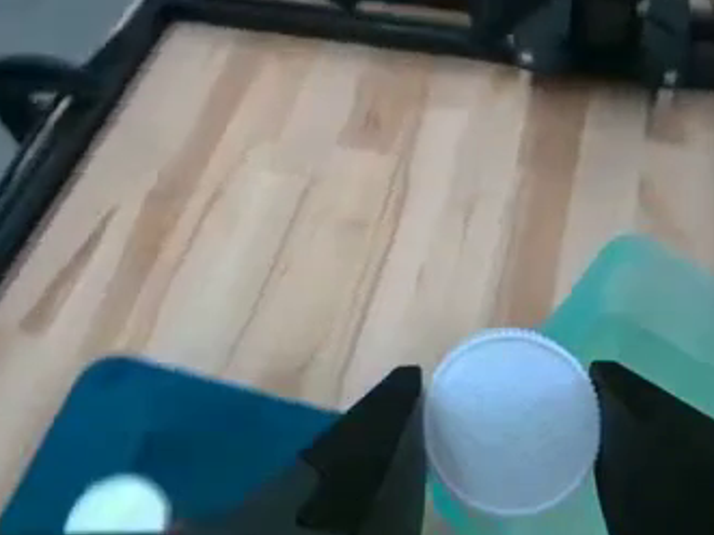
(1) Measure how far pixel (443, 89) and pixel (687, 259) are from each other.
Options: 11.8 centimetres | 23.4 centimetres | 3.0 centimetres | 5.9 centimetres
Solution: 23.4 centimetres
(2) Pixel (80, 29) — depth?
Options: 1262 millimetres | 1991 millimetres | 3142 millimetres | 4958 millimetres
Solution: 1991 millimetres
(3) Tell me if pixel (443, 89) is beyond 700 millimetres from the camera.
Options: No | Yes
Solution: No
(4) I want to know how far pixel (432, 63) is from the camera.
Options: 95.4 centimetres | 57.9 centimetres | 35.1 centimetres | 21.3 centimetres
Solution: 57.9 centimetres
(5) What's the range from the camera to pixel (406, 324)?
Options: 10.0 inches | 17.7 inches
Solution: 17.7 inches
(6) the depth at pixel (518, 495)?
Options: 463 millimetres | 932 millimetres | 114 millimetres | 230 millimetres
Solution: 114 millimetres
